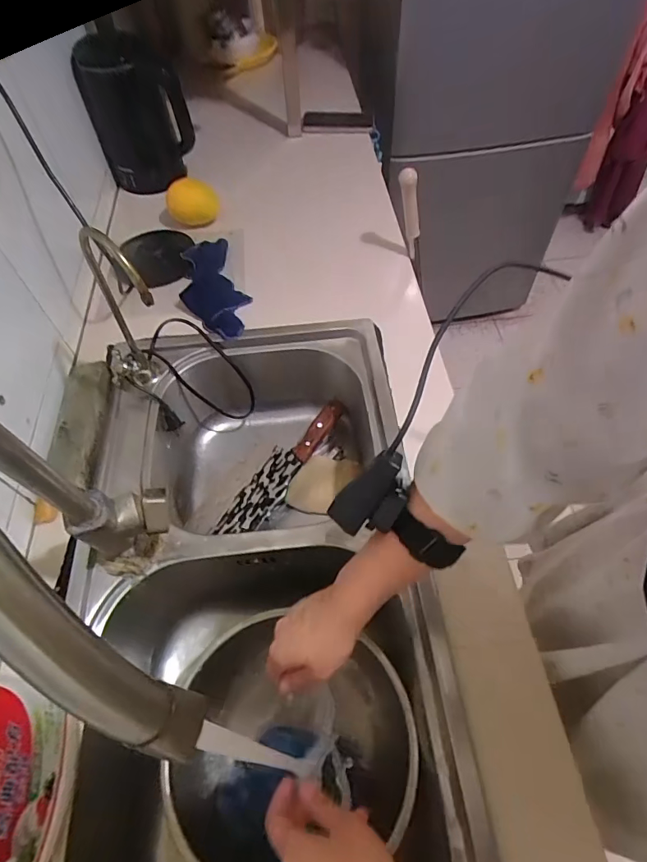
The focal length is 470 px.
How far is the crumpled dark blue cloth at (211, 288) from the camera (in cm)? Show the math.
Opposite edges: (193, 245), (233, 338)
Actual span: about 16.3 cm
Apparent span = sqrt((233 - 193)^2 + (338 - 245)^2) = 101 px
Distance = focal length * actual span / apparent span = 470 * 16.3 / 101 = 75.9 cm
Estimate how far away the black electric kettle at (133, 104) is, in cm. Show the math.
Opposite edges: (99, 32), (161, 193)
Actual span: about 30.8 cm
Apparent span = sqrt((161 - 99)^2 + (193 - 32)^2) = 173 px
Distance = focal length * actual span / apparent span = 470 * 30.8 / 173 = 83.7 cm
